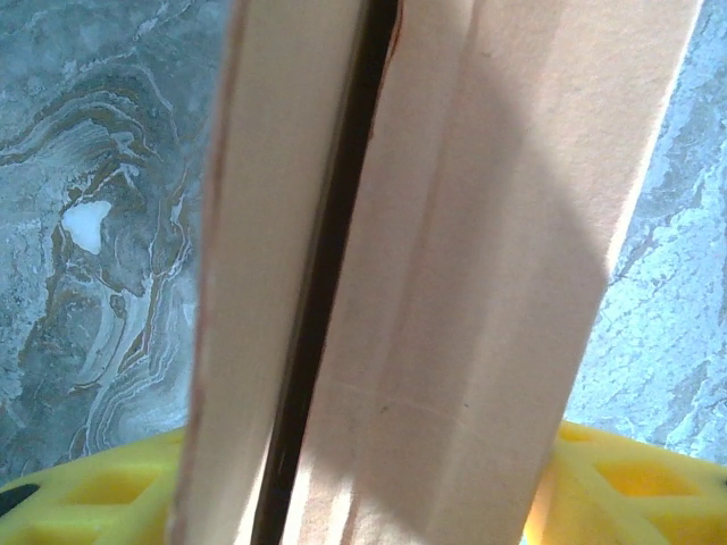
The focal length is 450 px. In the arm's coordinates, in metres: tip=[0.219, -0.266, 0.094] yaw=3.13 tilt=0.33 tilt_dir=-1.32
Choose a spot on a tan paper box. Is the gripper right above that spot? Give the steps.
Tan paper box: at (454, 283)
Where the gripper would land: (375, 440)
Offset right in the picture ≈ 0.014 m
Offset up in the picture ≈ 0.038 m
Picture right, in the arm's axes = (cos(yaw), sin(yaw)) = (cos(3.13), sin(3.13)) = (-1.000, 0.012)
Picture up, in the arm's axes = (-sin(yaw), cos(yaw)) = (-0.012, -1.000)
Move = offset right · picture right + offset up · picture up = 0.014 · (-1.000, 0.012) + 0.038 · (-0.012, -1.000) = (-0.014, -0.038) m
Target = tip + move = (0.219, -0.266) + (-0.014, -0.038) = (0.205, -0.304) m
Length of the move = √((-0.014)² + (-0.038)²) = 0.040 m
Lined up (within 0.02 m)? 0.040 ≥ 0.02, so no
